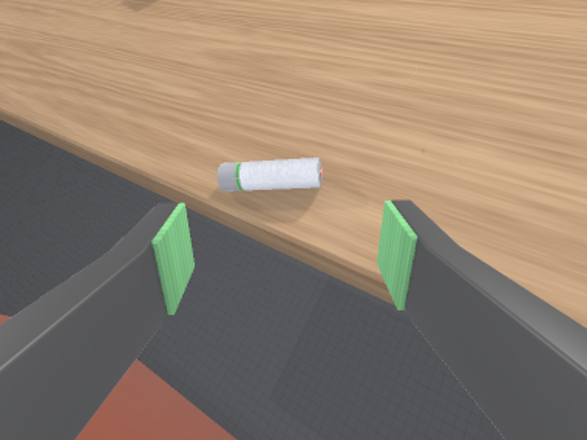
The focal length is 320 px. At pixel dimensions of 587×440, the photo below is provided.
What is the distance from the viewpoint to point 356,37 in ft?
0.669

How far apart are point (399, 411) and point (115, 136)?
0.897 m

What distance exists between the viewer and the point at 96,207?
53.08 inches

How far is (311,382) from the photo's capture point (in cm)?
89.3

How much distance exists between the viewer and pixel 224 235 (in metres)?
1.159

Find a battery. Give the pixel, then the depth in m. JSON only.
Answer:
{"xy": [271, 175], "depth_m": 0.149}

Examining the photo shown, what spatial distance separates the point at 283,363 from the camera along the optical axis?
0.928 meters

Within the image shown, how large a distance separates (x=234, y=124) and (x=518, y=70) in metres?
0.158

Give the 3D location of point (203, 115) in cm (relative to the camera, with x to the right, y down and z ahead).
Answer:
(-5.7, -6.7, 19.9)

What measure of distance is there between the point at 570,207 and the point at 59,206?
1.707 metres

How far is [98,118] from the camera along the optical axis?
0.219 metres

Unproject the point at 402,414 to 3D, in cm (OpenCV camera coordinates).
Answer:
(26.8, 47.7, 82.1)

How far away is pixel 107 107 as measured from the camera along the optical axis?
0.732 feet

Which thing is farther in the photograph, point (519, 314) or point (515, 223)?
point (515, 223)

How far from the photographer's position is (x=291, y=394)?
88.9 centimetres

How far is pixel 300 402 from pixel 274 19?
35.52 inches
